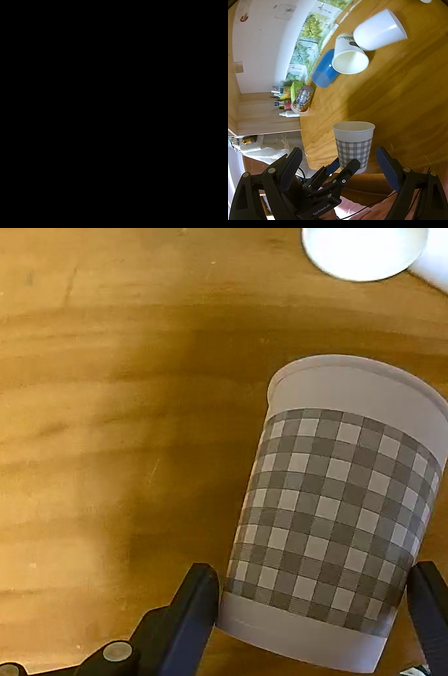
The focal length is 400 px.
the grey-and-white checked paper cup seen at 342,515 depth (from camera) - 9.2 cm
the spot at pixel 406,616 depth (from camera) - 15.6 cm
the spot at pixel 33,329 depth (from camera) - 17.0 cm
the spot at pixel 290,597 depth (from camera) - 8.9 cm
the spot at pixel 169,646 depth (from camera) - 7.9 cm
the spot at pixel 215,367 depth (from camera) - 18.0 cm
depth of the spot at pixel 312,366 - 10.8 cm
